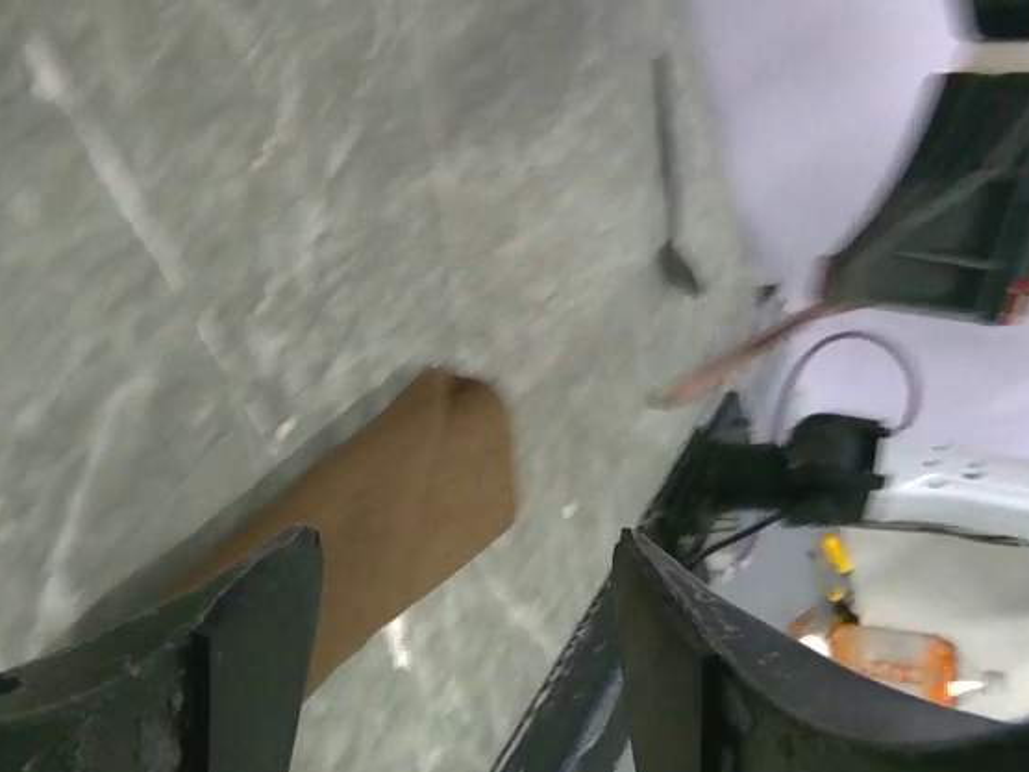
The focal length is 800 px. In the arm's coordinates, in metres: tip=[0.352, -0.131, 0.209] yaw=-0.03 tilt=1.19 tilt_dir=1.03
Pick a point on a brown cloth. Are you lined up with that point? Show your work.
Brown cloth: at (404, 500)
Where the gripper would land if lowered vertically: (30, 514)
Offset right in the image ≈ 0.157 m
Offset up in the image ≈ 0.006 m
Image right, in the arm's axes = (cos(yaw), sin(yaw)) = (cos(-0.03), sin(-0.03)) = (1.000, -0.030)
Image up, in the arm's axes = (-sin(yaw), cos(yaw)) = (0.030, 1.000)
Move = offset right * image right + offset up * image up = 0.157 * (1.000, -0.030) + 0.006 * (0.030, 1.000) = (0.157, 0.001) m
New position = tip + move = (0.352, -0.131) + (0.157, 0.001) = (0.509, -0.130) m
Distance to move = sqrt(0.157^2 + 0.001^2) = 0.157 m
Lined up (within 0.02 m)? 0.157 >= 0.02, so no
